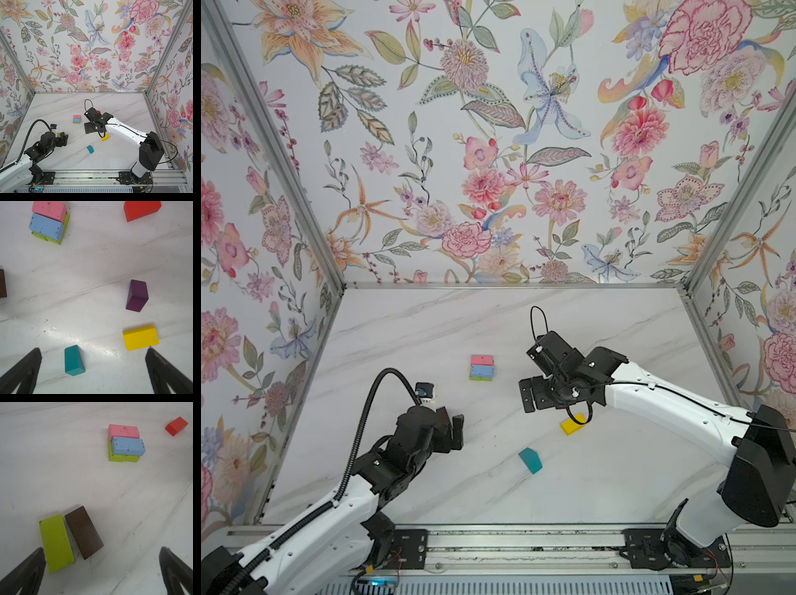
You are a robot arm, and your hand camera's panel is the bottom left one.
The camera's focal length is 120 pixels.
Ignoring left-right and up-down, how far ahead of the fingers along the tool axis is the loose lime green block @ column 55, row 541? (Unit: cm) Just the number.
4.3
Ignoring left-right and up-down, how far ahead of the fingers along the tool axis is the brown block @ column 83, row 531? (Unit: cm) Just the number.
5.6
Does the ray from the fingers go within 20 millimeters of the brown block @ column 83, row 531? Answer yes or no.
No.
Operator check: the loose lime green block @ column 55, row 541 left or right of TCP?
left
